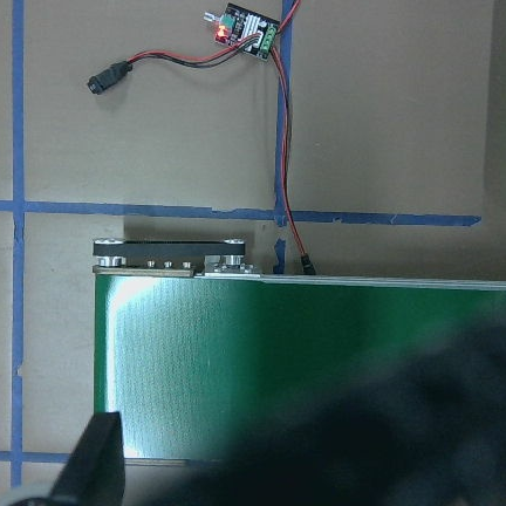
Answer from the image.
| lateral gap from the gripper to the circuit board at (250, 27) | Left by 0.007 m. |
| forward gap from the gripper tips along the tool axis to the circuit board at (250, 27) | 0.344 m. |
